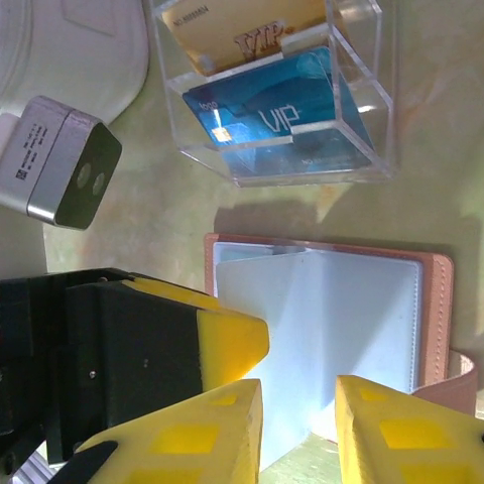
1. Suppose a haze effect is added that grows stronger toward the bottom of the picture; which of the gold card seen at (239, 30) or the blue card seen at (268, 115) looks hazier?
The blue card
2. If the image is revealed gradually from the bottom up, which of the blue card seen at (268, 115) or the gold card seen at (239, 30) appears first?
The blue card
